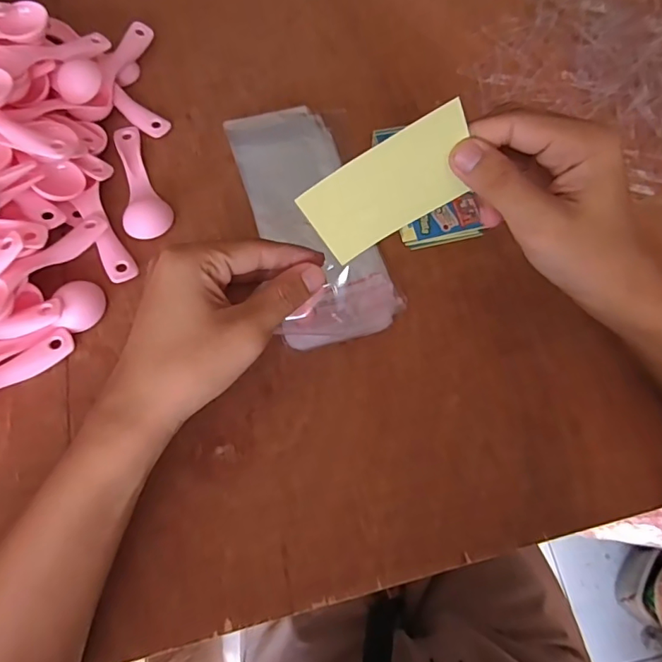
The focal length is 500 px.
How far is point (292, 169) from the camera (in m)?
0.39
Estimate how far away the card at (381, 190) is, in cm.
26.6
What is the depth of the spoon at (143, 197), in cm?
39.6
